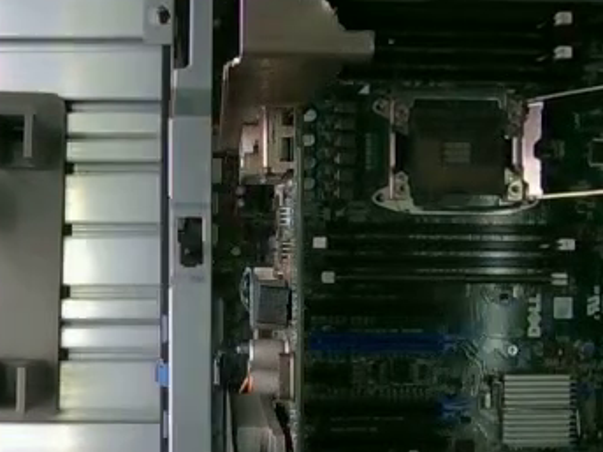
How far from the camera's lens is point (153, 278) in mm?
434

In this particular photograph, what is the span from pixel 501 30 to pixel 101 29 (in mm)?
252

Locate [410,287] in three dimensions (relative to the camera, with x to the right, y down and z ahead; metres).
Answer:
(0.066, 0.039, 0.434)

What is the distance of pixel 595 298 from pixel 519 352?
58mm

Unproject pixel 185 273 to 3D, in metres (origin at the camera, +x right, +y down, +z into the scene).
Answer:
(-0.046, 0.019, 0.272)

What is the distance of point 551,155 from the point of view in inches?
17.80

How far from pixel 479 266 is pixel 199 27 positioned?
235 mm

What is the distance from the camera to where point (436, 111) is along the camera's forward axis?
445 mm

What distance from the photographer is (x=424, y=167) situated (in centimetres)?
44.1

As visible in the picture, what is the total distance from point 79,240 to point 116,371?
0.288ft

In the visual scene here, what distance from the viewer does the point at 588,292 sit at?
0.447 meters

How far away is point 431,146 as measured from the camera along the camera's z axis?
442 mm

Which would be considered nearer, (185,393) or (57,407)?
(185,393)

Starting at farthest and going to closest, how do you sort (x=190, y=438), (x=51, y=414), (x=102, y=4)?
(x=102, y=4), (x=51, y=414), (x=190, y=438)

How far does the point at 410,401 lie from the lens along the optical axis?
0.428 meters

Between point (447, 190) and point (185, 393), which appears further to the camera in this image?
point (447, 190)

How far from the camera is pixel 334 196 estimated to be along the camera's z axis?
434 millimetres

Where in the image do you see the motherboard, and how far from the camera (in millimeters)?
(596, 310), 446 millimeters
